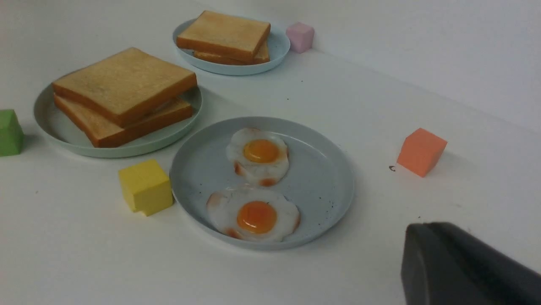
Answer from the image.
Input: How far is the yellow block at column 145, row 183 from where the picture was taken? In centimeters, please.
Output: 33.9 centimeters
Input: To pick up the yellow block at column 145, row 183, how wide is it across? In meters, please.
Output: 0.046 meters
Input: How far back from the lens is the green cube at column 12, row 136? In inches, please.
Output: 15.2 inches
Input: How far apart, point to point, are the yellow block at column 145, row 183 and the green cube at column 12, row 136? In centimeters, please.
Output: 16.5 centimeters
